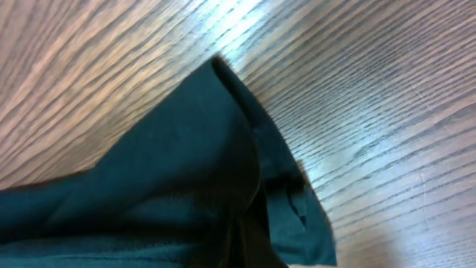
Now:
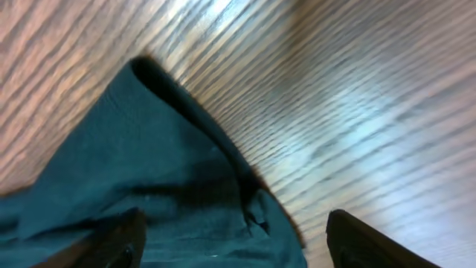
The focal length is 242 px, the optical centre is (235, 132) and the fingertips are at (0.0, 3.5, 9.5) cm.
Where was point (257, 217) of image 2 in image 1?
[300, 210]
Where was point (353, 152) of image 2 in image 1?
[393, 154]
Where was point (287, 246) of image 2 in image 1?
[321, 241]
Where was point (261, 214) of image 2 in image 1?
[305, 207]
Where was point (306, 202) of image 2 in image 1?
[342, 199]
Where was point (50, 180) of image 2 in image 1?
[108, 166]
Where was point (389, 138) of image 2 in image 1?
[427, 141]
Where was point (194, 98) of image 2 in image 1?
[256, 97]
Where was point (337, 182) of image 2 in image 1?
[374, 181]
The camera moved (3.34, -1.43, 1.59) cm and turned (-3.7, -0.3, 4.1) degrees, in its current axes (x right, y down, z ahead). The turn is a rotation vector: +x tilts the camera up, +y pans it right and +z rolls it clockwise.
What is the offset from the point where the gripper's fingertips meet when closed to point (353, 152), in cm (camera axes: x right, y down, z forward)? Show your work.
Same point in image 1: (393, 154)
Lens distortion: small
Corrected for the turn = (393, 154) rotated by (3.7, 0.3, -4.1) degrees = (395, 127)
Parallax in x = 395 − 353 = 42 px
Pixels from centre = 395 − 235 = 160 px
Depth = (focal length × move right − pixels from centre × move ahead) / parallax = (242 × 3.34 − 160 × 1.59) / 42 = (808.28 − 254.4) / 42 = 553.88 / 42 = 13.2 cm
Right of the camera = (x − centre x) × depth / focal length = (353 − 235) × 13.2 / 242 = 6.4 cm
Down from the camera = (y − centre y) × depth / focal length = (152 − 132) × 13.2 / 242 = 1.1 cm
Offset = (right, down, depth) − fingertips = (6.4, 1.1, 13.2) − (0.0, 3.5, 9.5) = (6.4, -2.4, 3.7) cm
Would the fingertips close on that exact spot? no
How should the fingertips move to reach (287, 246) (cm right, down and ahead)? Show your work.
Same point in image 1: (321, 241)
Lens distortion: small
Corrected for the turn = (321, 241) rotated by (3.7, 0.3, -4.1) degrees = (327, 217)
Parallax in x = 327 − 287 = 40 px
Pixels from centre = 327 − 235 = 92 px
Depth = (focal length × move right − pixels from centre × move ahead) / parallax = (242 × 3.34 − 92 × 1.59) / 40 = (808.28 − 146.28) / 40 = 662 / 40 = 16.6 cm
Right of the camera = (x − centre x) × depth / focal length = (287 − 235) × 16.6 / 242 = 3.6 cm
Down from the camera = (y − centre y) × depth / focal length = (246 − 132) × 16.6 / 242 = 7.8 cm
Offset = (right, down, depth) − fingertips = (3.6, 7.8, 16.6) − (0.0, 3.5, 9.5) = (3.6, 4.3, 7.1) cm
Would the fingertips close on that exact spot? no
